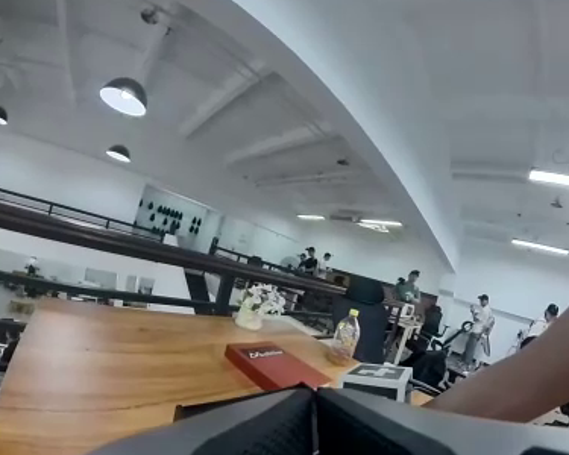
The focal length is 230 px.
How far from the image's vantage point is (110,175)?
5402mm

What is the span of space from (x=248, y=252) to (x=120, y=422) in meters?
6.843

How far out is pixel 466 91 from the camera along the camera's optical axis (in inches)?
79.25

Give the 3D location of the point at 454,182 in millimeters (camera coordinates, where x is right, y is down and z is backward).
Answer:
(3052, -934, -3571)

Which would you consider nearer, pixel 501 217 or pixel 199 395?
pixel 199 395

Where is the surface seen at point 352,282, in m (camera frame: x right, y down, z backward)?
(0.404, 0.323, -1.283)

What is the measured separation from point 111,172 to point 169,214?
202.1 centimetres

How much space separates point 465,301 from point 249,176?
6.867 meters

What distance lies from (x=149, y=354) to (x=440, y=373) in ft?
4.085

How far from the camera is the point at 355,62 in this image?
1526mm

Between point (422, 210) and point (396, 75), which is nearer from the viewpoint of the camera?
point (396, 75)

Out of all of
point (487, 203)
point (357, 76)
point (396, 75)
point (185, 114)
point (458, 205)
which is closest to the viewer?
point (357, 76)

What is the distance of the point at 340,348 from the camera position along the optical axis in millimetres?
706

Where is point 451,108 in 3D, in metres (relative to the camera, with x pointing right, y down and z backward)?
(1.998, -1.576, -2.337)

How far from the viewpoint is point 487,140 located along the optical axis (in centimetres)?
242.7

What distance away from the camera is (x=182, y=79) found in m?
3.848

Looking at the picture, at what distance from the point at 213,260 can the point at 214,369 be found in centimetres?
62.3

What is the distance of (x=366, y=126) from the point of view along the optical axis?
1626mm

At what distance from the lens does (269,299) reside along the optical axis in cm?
89.6

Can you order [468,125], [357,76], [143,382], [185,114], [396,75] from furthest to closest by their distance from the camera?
[185,114], [468,125], [396,75], [357,76], [143,382]

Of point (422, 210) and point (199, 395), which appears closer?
point (199, 395)

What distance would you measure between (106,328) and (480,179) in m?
4.747

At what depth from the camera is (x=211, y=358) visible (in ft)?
1.723
